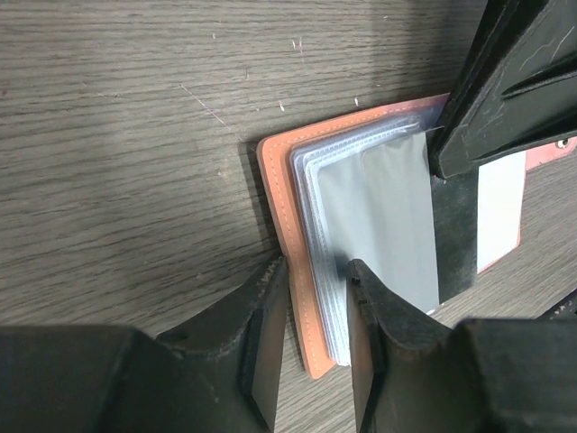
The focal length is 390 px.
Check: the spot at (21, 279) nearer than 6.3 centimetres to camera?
no

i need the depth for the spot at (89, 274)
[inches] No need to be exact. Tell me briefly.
The spot at (89, 274) is at a depth of 5 inches.

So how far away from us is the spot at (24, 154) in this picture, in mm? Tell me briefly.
Measured from the camera, the spot at (24, 154) is 107 millimetres away.

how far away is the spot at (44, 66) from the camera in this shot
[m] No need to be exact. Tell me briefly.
The spot at (44, 66) appears at a camera distance of 0.11 metres.

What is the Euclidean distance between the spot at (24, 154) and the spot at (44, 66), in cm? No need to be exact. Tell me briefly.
Taking depth into account, the spot at (24, 154) and the spot at (44, 66) are 2 centimetres apart.

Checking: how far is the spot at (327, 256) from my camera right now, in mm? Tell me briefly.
The range from the camera to the spot at (327, 256) is 145 millimetres.

